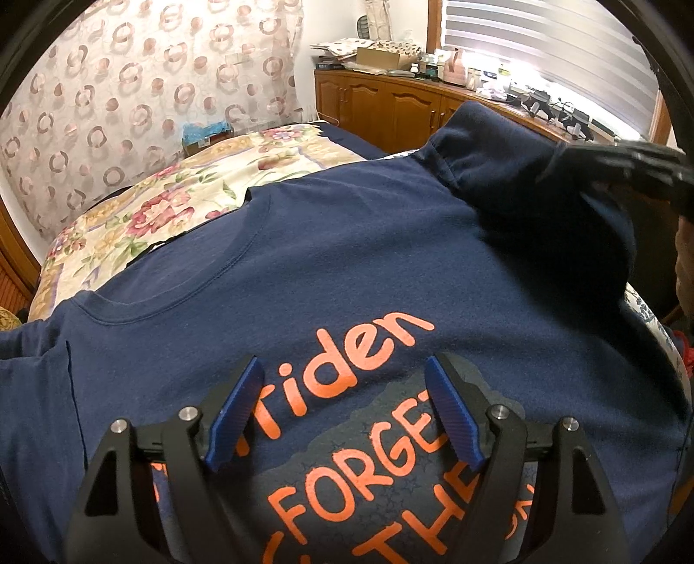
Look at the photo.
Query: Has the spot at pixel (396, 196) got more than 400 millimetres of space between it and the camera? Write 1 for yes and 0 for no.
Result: 0
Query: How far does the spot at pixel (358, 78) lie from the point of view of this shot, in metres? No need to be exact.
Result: 1.30 metres.
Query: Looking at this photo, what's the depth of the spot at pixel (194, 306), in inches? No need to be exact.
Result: 6 inches.
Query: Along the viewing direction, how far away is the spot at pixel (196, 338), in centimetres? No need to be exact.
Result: 13 centimetres.
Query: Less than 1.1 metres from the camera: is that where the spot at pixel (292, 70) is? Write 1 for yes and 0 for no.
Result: 0
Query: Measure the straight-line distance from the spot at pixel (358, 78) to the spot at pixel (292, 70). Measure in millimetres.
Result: 531 millimetres.
